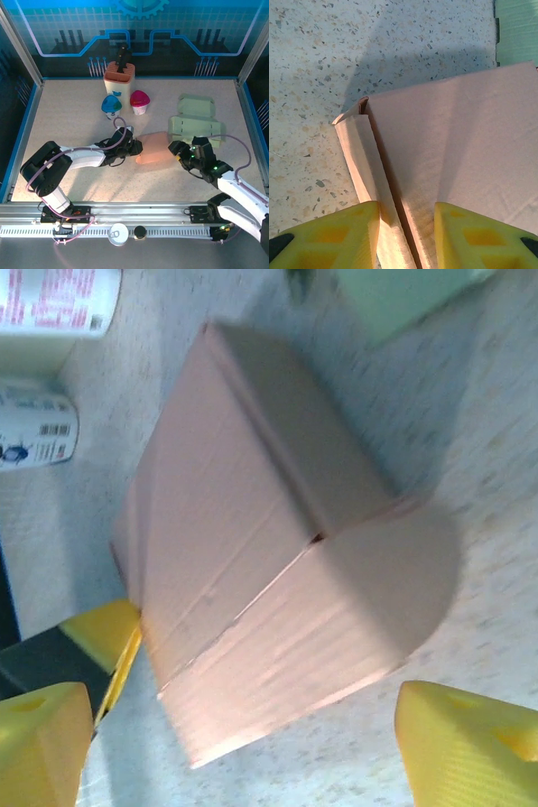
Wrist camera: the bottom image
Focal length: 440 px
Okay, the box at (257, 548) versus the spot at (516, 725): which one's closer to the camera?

The spot at (516, 725)

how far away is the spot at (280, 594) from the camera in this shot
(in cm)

13.9 centimeters

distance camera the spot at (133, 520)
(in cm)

22.9 centimeters

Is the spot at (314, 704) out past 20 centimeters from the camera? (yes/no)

No

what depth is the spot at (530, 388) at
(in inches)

5.1 inches

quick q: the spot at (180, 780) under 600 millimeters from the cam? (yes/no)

Yes

